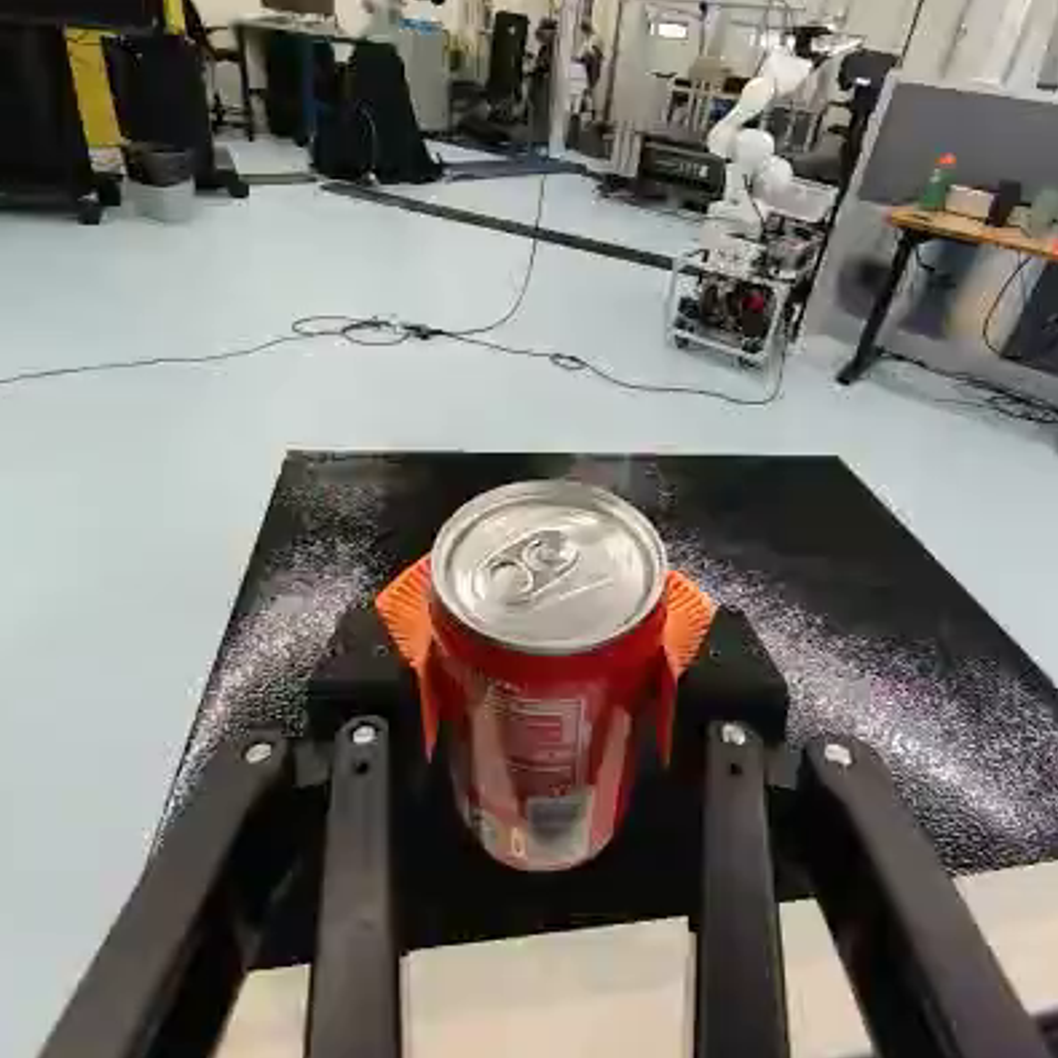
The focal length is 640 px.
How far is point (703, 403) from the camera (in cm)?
251.9
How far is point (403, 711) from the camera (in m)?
0.13
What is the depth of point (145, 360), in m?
2.20
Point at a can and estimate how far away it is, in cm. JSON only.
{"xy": [547, 569], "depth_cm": 15.7}
